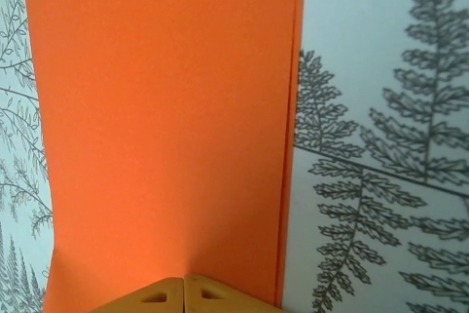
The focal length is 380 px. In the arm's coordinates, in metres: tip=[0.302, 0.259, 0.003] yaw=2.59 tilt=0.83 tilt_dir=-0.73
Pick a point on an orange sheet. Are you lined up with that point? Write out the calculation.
Orange sheet: at (164, 24)
Going straight down, the gripper lands at: (191, 292)
Offset right in the picture ~ -0.008 m
Offset up in the picture ~ 0.063 m
Picture right, in the arm's axes = (cos(yaw), sin(yaw)) = (cos(2.59), sin(2.59)) = (-0.852, 0.524)
Picture up, in the arm's axes = (-sin(yaw), cos(yaw)) = (-0.524, -0.852)
Move = offset right * picture right + offset up * picture up = -0.008 * (-0.852, 0.524) + 0.063 * (-0.524, -0.852) = (-0.026, -0.058) m
Goal = tip + move = (0.302, 0.259) + (-0.026, -0.058) = (0.276, 0.201) m
Distance to move = sqrt((-0.026)**2 + (-0.058)**2) = 0.064 m
Lined up (within 0.02 m)? 0.064 >= 0.02, so no
